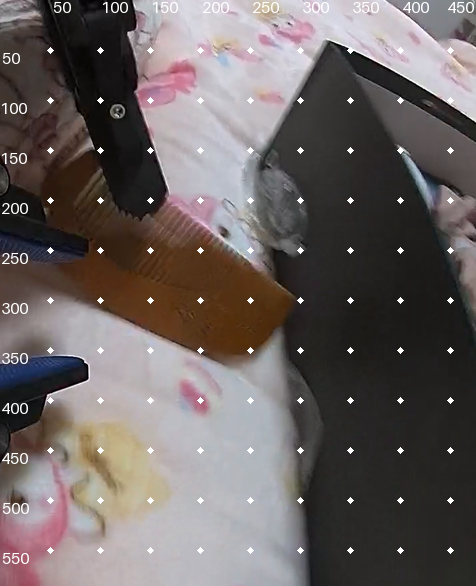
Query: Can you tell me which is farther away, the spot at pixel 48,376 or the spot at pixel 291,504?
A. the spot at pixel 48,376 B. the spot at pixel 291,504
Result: B
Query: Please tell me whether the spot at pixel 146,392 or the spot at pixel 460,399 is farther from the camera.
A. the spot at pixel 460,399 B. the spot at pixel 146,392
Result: B
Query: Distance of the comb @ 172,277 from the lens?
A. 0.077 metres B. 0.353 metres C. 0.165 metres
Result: C
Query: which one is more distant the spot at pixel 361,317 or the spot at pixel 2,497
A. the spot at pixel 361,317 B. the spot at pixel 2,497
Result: A
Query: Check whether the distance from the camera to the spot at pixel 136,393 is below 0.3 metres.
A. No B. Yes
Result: B
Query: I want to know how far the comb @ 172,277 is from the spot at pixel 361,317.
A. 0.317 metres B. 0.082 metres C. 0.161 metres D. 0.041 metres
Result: B
